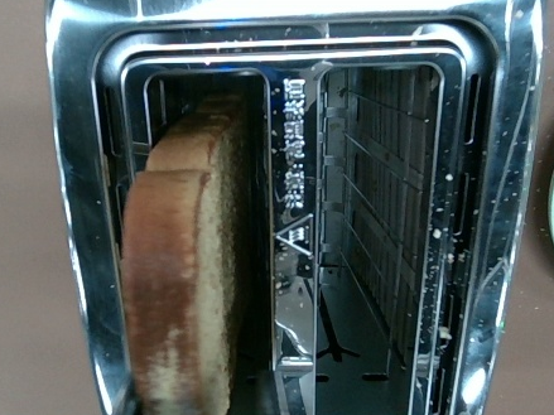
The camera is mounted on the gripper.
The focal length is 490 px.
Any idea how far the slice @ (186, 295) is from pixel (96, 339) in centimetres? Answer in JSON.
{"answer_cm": 6.9}
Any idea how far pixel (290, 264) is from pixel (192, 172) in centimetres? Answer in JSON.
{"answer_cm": 5.1}
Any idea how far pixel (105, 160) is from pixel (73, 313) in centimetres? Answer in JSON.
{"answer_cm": 26.1}
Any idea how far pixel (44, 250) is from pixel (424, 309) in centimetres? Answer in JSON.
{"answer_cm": 28.3}
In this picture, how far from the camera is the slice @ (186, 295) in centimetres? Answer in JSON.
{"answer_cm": 12.0}
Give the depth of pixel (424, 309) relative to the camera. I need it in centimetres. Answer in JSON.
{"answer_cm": 17.7}
